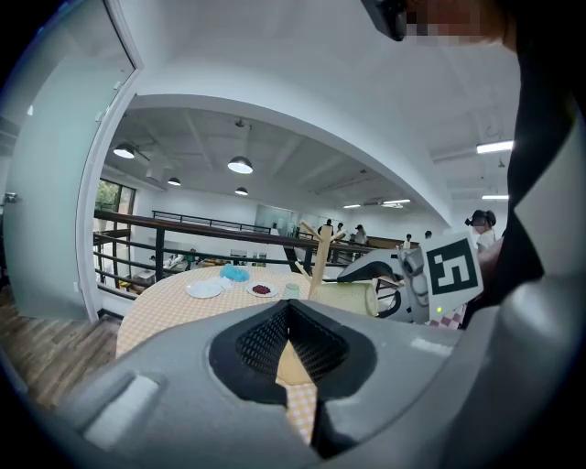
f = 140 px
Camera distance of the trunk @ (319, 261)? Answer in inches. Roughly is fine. 10 inches
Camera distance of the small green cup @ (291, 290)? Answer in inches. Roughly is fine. 20 inches
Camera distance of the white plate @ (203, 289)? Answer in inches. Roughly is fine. 20 inches
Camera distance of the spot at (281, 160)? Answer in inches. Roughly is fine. 183 inches
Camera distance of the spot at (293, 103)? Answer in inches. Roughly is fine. 44 inches
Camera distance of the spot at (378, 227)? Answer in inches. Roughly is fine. 230 inches
